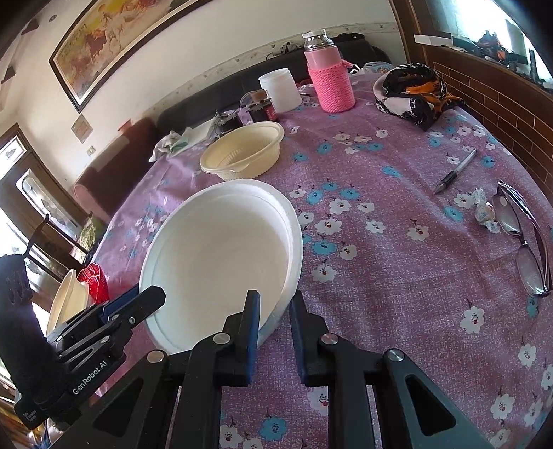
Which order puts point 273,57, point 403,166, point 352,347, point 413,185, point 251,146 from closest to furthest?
point 352,347 < point 413,185 < point 403,166 < point 251,146 < point 273,57

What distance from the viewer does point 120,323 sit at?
0.111 metres

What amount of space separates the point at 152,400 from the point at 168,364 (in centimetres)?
2.0

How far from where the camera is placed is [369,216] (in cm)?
20.8

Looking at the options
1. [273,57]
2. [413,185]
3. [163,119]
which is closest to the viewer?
[413,185]

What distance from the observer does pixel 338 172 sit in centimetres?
27.1

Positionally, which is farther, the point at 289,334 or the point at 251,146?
the point at 251,146

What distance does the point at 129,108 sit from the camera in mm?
1525

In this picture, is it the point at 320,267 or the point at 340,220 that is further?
the point at 340,220

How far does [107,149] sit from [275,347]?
69.58 inches

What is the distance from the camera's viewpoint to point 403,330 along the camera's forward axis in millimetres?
126

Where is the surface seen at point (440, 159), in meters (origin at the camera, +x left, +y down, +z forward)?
(-0.220, -0.092, 0.222)

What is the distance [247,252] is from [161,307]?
0.296 ft

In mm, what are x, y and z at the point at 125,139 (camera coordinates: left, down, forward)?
(1190, -706, 1327)

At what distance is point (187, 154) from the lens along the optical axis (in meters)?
0.579

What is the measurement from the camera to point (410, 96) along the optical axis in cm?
27.2

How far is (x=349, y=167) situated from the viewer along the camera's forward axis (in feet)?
0.885

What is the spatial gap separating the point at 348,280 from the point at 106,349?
186 mm

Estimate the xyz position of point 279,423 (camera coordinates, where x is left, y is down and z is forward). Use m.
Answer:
(-0.003, 0.142, 0.107)

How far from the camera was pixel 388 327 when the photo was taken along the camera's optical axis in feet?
0.435

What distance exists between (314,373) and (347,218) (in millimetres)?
173

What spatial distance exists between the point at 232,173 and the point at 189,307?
200 mm

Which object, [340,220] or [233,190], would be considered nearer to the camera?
[233,190]
